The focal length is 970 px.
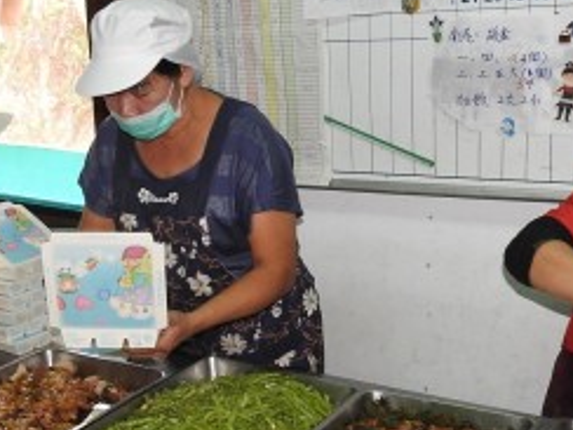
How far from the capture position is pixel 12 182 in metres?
4.61

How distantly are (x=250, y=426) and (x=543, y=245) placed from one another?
3.05 ft

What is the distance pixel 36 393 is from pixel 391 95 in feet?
5.72

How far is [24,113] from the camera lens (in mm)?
4581

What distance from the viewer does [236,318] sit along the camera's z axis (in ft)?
9.43

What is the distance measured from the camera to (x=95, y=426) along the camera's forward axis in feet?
7.68

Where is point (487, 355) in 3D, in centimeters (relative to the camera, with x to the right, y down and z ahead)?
(75, 53, 365)

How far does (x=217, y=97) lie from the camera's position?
121 inches

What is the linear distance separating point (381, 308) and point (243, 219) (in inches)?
40.7

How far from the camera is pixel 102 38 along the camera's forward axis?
2.86 meters

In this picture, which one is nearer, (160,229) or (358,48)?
(160,229)

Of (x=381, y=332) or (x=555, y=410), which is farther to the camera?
(x=381, y=332)

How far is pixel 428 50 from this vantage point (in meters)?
3.50

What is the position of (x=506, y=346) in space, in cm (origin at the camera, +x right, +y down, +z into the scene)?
(81, 49, 360)

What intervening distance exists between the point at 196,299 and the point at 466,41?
1287mm

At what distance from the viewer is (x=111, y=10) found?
287 centimetres

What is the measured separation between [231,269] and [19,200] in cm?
184

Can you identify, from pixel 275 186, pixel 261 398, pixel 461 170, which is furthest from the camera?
pixel 461 170

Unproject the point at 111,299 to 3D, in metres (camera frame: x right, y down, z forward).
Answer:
(-0.50, 0.24, 2.75)

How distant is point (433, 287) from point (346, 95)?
0.79 m

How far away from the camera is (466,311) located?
11.9ft

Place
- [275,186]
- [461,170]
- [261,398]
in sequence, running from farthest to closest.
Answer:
[461,170] → [275,186] → [261,398]
